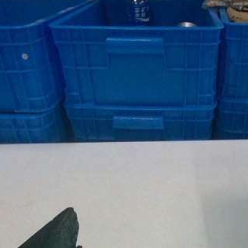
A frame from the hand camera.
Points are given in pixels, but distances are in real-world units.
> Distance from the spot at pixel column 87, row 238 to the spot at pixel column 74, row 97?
about 32.2 cm
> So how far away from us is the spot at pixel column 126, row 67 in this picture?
about 61.6 cm
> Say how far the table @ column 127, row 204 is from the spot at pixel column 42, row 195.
about 13.6 cm
